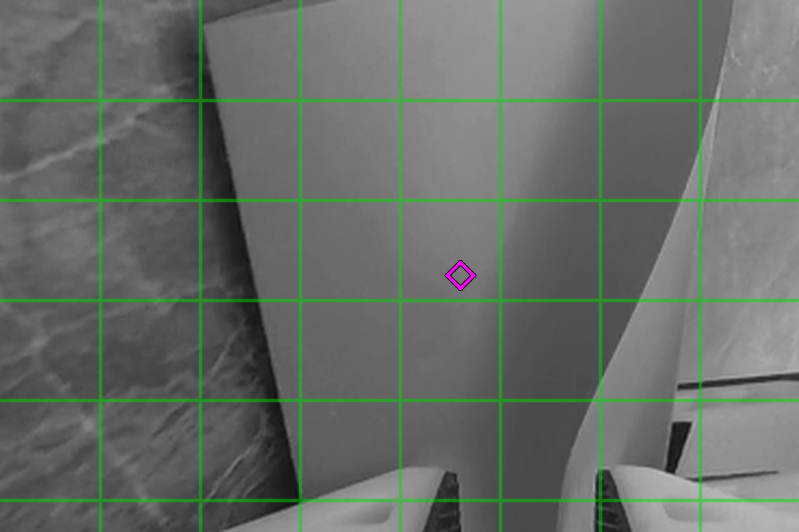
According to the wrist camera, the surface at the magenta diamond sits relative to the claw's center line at 2 cm up.
